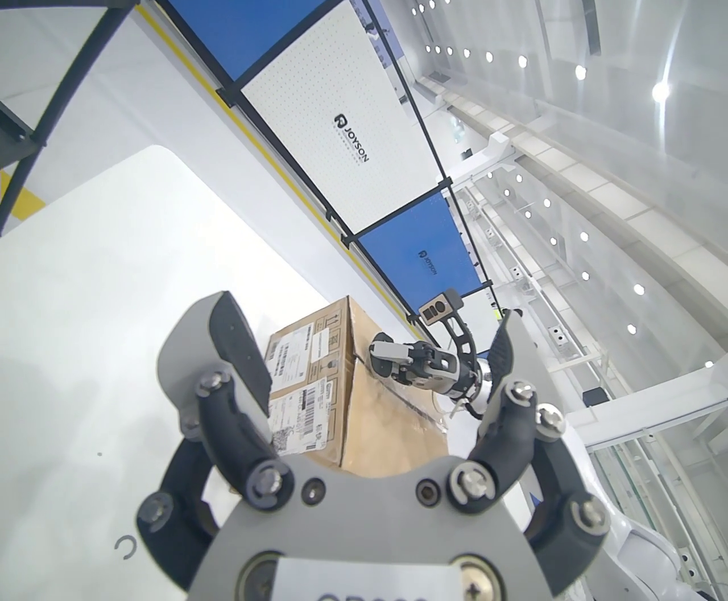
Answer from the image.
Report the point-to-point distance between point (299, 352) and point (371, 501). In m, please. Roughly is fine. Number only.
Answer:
0.4
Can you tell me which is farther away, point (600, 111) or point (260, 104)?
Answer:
point (600, 111)
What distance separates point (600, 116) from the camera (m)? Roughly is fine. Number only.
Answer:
4.5
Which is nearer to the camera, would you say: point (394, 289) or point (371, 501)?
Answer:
point (371, 501)
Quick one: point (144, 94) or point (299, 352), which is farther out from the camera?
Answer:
point (144, 94)
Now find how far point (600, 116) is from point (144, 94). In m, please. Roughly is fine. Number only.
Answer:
6.6
